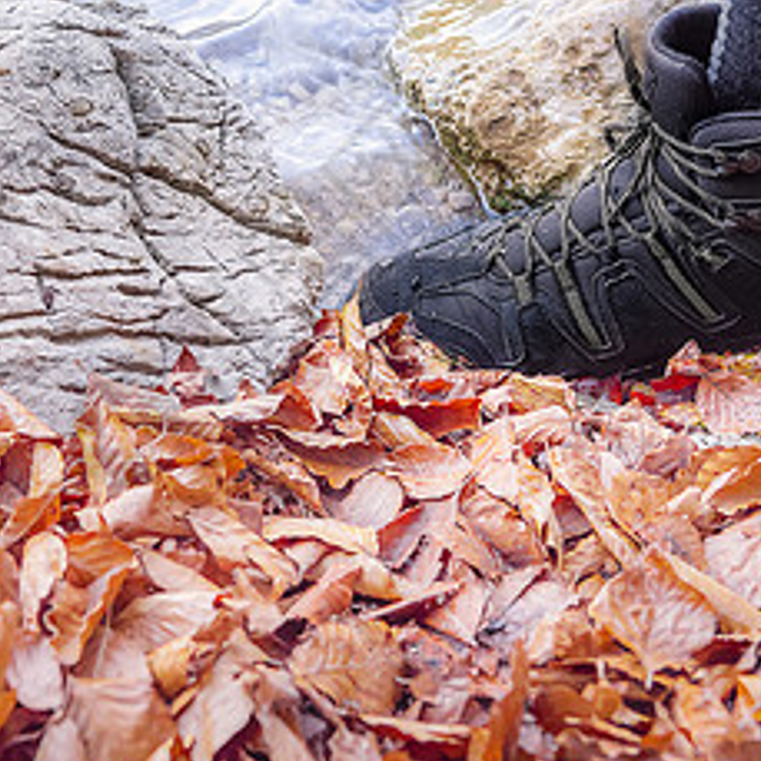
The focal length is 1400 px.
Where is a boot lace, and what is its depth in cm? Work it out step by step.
Pixel: (633, 214)
Opposite edges: (513, 287), (746, 151)
Size in pixels = √((746 - 513)² + (287 - 151)²) = 270 px
Physical size ≈ 15.3 cm
Distance = focal length · physical size / size in pixels = 1400 · 15.3 / 270 = 79.3 cm
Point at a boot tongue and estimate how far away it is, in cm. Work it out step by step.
Pixel: (679, 68)
Opposite edges: (672, 134), (689, 8)
Size in pixels = √((689 - 672)² + (134 - 8)²) = 127 px
Physical size ≈ 6.9 cm
Distance = focal length · physical size / size in pixels = 1400 · 6.9 / 127 = 76.1 cm
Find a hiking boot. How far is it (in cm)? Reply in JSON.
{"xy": [686, 240], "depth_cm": 78.3}
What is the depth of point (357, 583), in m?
0.586
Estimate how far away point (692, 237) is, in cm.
77.7
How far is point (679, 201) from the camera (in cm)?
78.0
